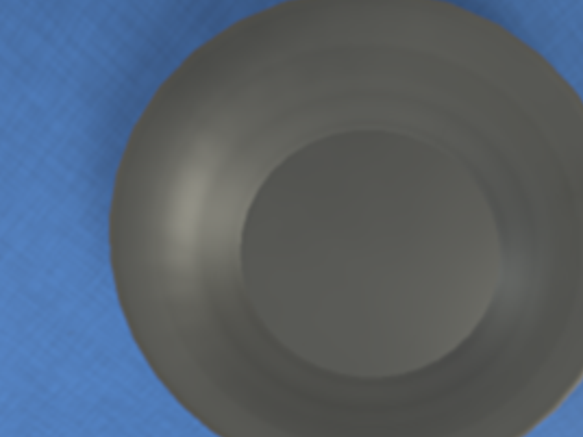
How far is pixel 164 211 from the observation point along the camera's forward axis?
0.516ft

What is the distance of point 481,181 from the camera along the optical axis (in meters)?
0.149

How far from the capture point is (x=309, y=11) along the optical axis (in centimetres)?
13.3

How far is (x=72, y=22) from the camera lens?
165 mm

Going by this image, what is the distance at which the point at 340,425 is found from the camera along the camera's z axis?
168 millimetres

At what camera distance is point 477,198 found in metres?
0.151

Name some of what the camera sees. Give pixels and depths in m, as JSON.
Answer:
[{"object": "plate", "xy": [368, 235], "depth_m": 0.160}]

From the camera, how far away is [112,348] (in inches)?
7.47
